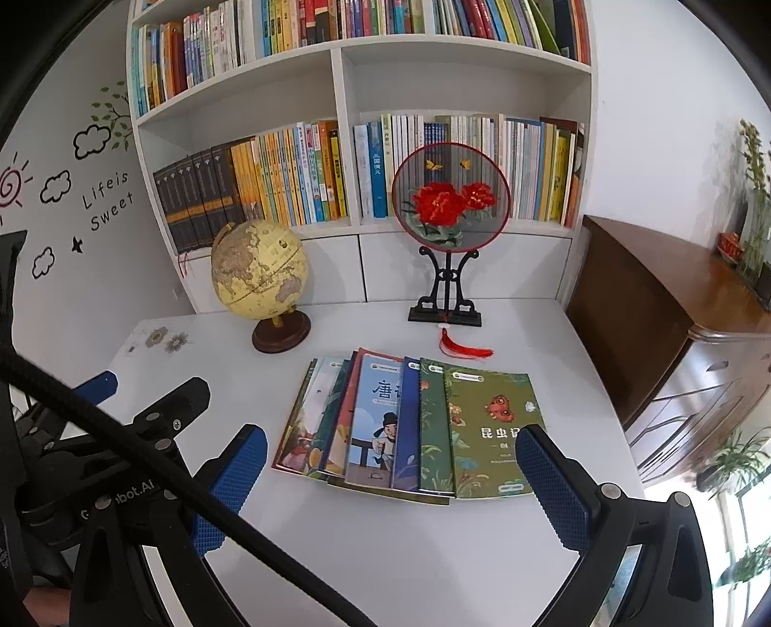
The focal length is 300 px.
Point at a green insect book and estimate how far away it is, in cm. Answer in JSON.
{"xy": [488, 405], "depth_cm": 44.4}
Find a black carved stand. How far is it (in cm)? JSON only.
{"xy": [427, 310], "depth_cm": 62.5}
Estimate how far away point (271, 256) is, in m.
0.449
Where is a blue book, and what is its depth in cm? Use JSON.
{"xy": [376, 131], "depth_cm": 46.9}
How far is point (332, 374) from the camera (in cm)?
51.1
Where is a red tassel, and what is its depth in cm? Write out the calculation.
Location: (458, 351)
Edges: (440, 338), (482, 358)
Size in the image = sqrt((482 - 440)^2 + (358 - 338)^2) = 47 px
True size: about 9.0 cm
Distance from the camera = focal length * true size / size in the image = 300 * 9.0 / 47 = 57.4 cm
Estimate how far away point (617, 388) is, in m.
0.452
